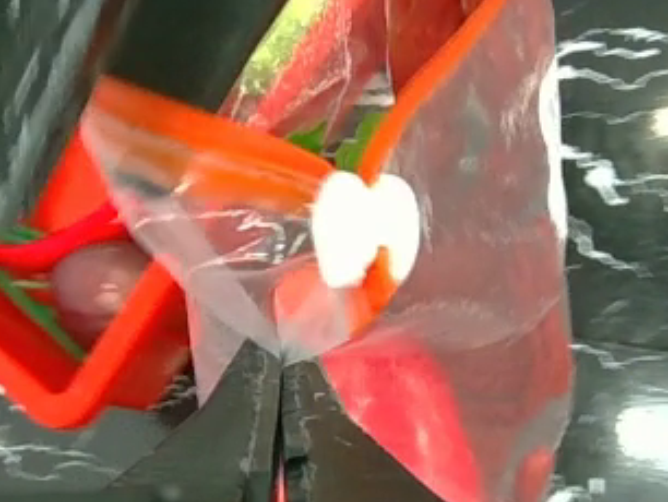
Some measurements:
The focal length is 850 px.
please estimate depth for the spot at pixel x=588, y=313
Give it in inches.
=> ~14.7 in
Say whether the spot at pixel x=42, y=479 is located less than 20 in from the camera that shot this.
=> yes
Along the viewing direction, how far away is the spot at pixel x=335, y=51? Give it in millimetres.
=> ~385 mm
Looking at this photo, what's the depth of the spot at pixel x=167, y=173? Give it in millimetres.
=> ~140 mm
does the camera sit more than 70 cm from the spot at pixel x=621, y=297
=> no
